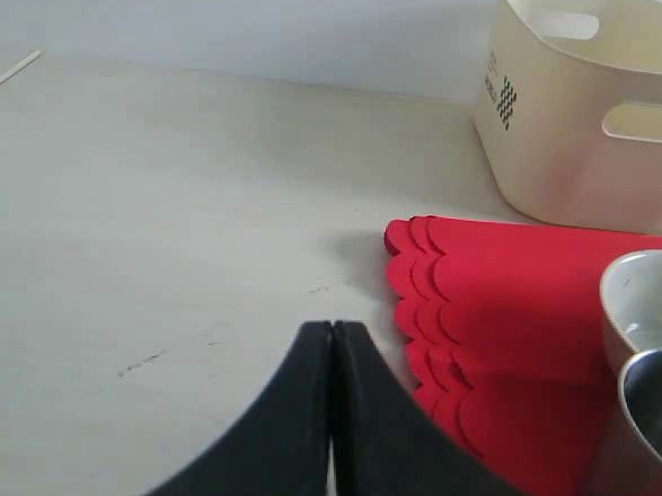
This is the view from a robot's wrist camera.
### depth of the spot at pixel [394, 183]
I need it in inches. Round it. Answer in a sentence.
The spot at pixel [394, 183] has a depth from the camera of 20 in.

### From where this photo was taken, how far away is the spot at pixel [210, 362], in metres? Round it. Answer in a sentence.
The distance between the lens and the spot at pixel [210, 362] is 0.33 m.

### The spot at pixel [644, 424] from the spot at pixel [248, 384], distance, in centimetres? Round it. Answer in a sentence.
Measured point to point, the spot at pixel [644, 424] and the spot at pixel [248, 384] are 20 cm apart.

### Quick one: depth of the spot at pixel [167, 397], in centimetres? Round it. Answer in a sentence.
The estimated depth of the spot at pixel [167, 397] from the camera is 31 cm.

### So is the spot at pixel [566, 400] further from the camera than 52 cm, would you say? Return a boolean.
False

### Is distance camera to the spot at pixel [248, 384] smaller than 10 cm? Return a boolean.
False

